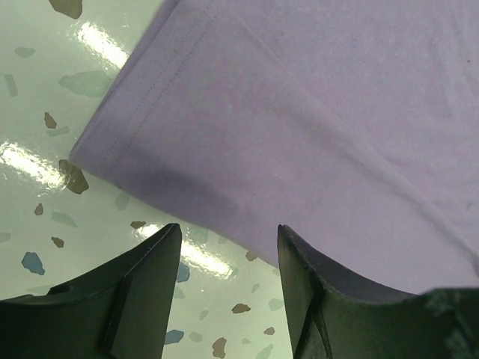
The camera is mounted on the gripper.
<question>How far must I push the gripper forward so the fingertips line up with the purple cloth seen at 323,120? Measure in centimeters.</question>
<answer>9.5 centimeters or so.</answer>
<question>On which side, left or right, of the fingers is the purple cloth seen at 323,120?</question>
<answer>Right, as far as I can tell.</answer>
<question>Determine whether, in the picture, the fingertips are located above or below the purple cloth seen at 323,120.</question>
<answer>The fingertips appear below the purple cloth seen at 323,120 in the picture.</answer>
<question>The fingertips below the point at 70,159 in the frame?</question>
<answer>Yes.</answer>
